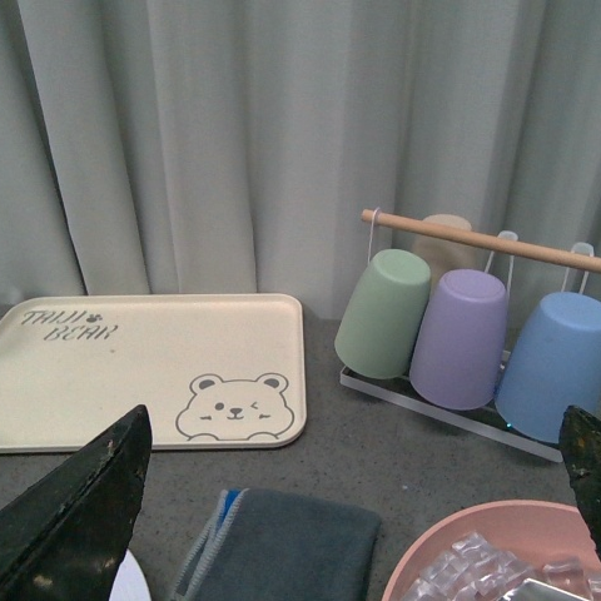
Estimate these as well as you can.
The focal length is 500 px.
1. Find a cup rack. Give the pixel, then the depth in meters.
(502, 241), 0.486 meters
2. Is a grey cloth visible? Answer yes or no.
Yes.
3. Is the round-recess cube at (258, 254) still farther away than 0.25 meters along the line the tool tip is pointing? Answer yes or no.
I don't see any round-recess cube in this image.
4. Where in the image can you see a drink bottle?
I can't find the drink bottle in this picture.
